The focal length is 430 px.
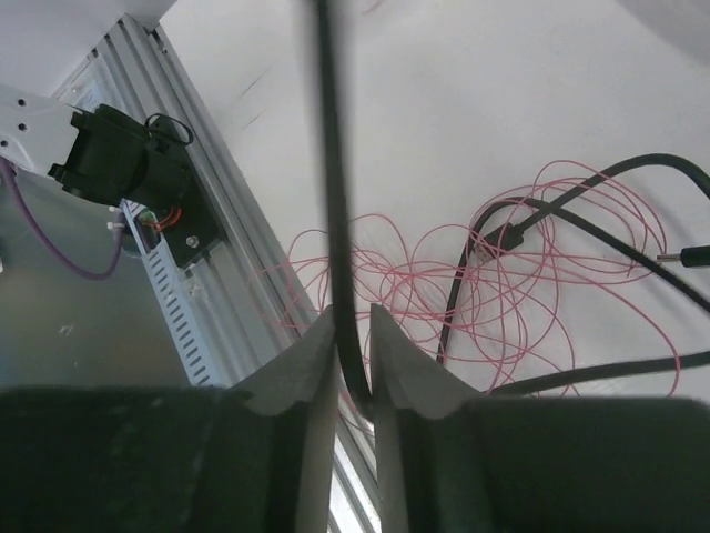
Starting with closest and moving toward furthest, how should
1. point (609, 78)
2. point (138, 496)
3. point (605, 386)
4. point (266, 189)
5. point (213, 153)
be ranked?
point (138, 496)
point (605, 386)
point (609, 78)
point (266, 189)
point (213, 153)

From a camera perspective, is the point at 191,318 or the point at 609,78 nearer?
the point at 609,78

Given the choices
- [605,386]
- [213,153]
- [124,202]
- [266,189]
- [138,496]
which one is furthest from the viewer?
[124,202]

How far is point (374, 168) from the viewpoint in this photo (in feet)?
1.36

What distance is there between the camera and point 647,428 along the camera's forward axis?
3.2 centimetres

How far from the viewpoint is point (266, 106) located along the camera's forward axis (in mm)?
484

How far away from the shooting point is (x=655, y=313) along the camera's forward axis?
0.30m

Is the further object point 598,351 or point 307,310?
point 307,310

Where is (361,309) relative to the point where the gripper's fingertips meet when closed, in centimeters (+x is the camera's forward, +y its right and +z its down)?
(24.7, 0.6, 1.6)

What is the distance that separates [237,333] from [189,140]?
0.24 meters

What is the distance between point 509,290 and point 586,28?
0.23m

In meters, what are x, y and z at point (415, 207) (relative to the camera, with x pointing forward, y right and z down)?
(0.391, 0.053, -0.059)

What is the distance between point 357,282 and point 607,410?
36.8 centimetres

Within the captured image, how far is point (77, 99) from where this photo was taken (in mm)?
632

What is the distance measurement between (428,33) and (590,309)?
0.29 metres

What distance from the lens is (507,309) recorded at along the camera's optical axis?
0.34 metres

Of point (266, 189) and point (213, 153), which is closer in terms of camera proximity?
point (266, 189)

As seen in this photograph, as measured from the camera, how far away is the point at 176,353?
18.60 inches

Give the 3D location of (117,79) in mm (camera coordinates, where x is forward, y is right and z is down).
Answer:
(599, -334, -269)

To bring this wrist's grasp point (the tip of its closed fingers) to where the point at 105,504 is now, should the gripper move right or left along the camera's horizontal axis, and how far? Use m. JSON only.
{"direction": "left", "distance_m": 0.016}

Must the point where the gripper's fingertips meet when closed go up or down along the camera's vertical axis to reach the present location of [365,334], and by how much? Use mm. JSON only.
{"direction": "down", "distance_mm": 38}

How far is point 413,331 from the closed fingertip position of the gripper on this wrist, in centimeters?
23.1

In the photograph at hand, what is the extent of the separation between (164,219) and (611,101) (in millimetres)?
455

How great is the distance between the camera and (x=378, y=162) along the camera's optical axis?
413 millimetres

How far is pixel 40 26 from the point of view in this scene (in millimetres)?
577

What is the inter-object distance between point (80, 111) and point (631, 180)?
0.45 meters

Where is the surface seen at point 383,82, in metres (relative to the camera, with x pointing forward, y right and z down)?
(0.427, 0.027, -0.188)
